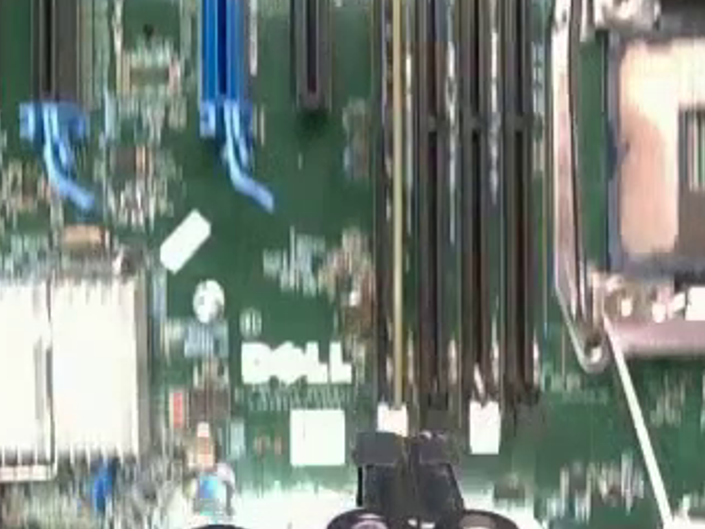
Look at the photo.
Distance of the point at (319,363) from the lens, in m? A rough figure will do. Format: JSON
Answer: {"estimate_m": 0.21}
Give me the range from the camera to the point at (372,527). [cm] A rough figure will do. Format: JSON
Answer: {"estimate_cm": 11}
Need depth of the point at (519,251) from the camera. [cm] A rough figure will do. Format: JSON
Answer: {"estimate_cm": 21}
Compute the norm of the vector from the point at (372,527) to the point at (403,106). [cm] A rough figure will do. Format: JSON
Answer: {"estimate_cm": 12}
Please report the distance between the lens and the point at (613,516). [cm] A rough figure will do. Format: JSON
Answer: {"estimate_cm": 21}
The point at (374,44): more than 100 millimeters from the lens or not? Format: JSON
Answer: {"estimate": true}
